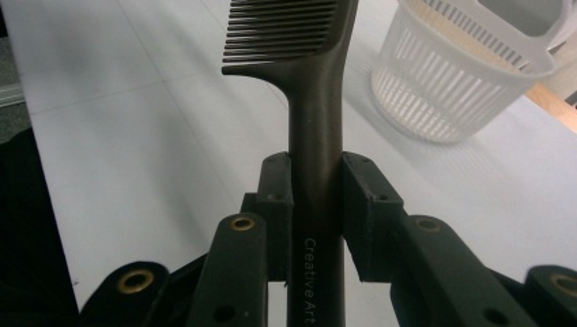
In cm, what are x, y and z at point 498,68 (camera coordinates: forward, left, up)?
(21.9, -15.7, 7.0)

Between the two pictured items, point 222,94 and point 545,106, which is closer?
point 222,94

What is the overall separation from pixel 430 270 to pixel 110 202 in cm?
21.4

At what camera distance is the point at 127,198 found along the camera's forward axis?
21.0 centimetres

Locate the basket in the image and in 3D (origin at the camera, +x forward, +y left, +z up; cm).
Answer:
(463, 82), at (23.5, -14.0, 6.5)

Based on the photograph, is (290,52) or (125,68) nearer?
(290,52)

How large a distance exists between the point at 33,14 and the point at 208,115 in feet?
0.731

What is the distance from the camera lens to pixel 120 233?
196 millimetres

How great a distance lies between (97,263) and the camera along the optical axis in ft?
0.601

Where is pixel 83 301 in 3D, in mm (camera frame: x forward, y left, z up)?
(170, 119, -81)

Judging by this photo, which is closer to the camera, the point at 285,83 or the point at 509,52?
the point at 285,83

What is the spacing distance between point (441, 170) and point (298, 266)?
24.4cm

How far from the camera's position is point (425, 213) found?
248 millimetres

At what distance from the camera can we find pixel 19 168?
0.272 m

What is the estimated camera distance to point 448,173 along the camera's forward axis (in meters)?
0.280

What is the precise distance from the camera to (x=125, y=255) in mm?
189

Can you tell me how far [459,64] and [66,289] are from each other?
32.7 cm

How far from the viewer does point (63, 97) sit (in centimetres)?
25.2
